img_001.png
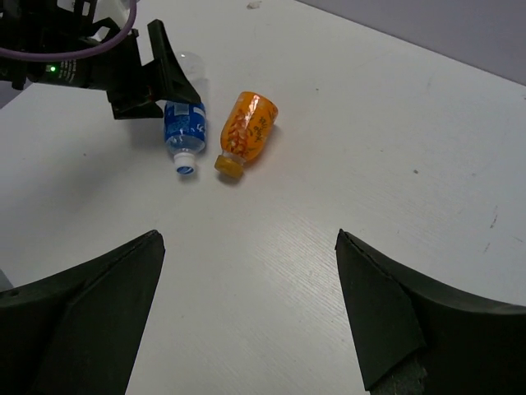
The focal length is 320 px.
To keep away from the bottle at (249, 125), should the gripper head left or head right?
right

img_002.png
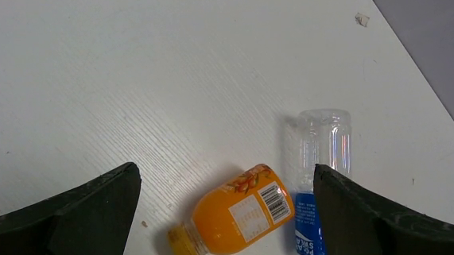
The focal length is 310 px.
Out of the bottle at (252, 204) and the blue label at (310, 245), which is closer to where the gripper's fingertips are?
bottle

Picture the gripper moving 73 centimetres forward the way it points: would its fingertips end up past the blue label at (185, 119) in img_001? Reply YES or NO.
YES

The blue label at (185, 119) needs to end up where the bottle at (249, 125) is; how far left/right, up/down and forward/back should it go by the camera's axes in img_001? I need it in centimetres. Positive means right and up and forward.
(+9.5, -1.5, -2.8)

